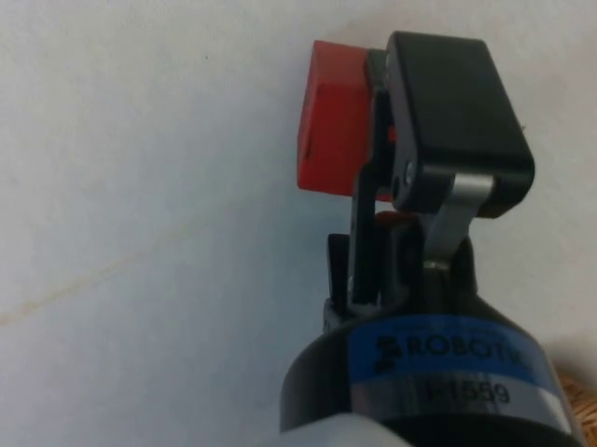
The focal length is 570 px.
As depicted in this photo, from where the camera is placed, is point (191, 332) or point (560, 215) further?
point (191, 332)

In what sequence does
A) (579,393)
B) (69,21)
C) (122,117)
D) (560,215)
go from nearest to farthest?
1. (69,21)
2. (122,117)
3. (560,215)
4. (579,393)

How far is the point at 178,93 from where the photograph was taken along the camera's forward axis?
0.264m

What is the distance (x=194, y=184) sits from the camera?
0.291m

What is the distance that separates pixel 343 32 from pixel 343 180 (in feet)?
0.222

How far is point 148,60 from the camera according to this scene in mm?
256

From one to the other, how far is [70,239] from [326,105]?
17.5 cm

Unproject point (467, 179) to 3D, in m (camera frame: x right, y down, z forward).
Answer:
(0.040, -0.013, 0.136)

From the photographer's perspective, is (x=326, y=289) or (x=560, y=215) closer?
(x=560, y=215)

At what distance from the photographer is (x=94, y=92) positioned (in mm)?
264

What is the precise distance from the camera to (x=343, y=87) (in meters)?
0.210

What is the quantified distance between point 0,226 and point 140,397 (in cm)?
14.8

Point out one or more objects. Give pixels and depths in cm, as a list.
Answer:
- red cube (334, 121): 21.6 cm

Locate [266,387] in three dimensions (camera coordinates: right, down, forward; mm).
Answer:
(-23, 103, 379)

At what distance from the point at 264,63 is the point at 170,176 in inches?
3.01

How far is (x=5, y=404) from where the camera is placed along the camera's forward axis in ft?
1.285

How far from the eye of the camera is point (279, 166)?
28.5cm

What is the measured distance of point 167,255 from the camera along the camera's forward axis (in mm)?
317
